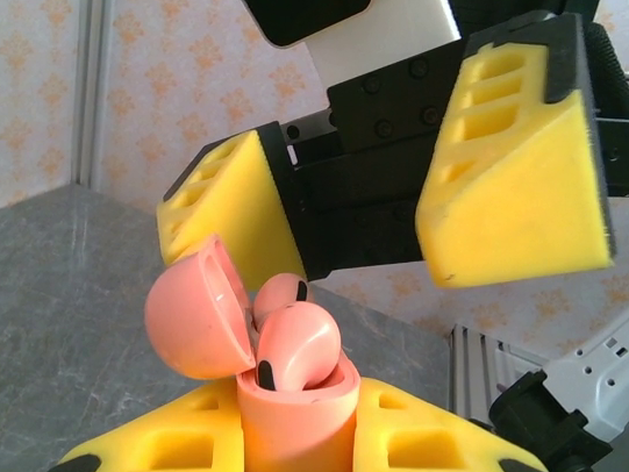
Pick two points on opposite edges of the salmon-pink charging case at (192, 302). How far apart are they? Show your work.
Actual size ≈ 2.0 cm
Opposite edges: (175, 261), (223, 377)
Size in pixels = sqrt((223 - 175)^2 + (377 - 261)^2) = 126 px
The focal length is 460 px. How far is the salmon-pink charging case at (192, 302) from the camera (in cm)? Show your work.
Distance from the camera = focal length * actual size / size in pixels = 460 * 2.0 / 126 = 7.3 cm
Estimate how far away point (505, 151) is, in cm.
7.7
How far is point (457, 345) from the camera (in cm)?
69.7
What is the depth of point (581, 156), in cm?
7.7
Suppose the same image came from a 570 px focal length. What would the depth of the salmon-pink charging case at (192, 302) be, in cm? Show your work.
Distance from the camera = focal length * actual size / size in pixels = 570 * 2.0 / 126 = 9.0 cm
